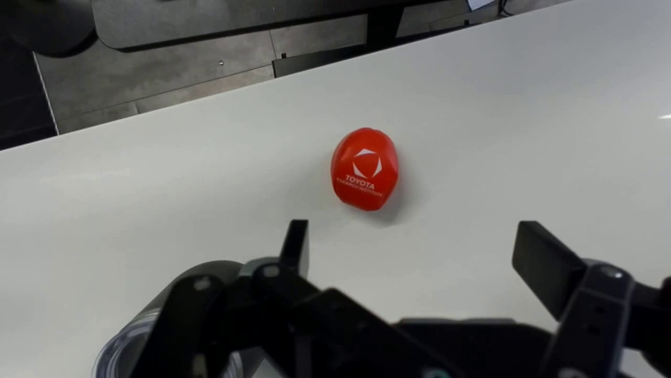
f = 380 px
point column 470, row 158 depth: 30 centimeters
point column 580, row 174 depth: 30 centimeters
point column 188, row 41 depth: 36 centimeters
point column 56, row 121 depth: 114 centimeters
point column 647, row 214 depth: 30 centimeters
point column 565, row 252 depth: 13 centimeters
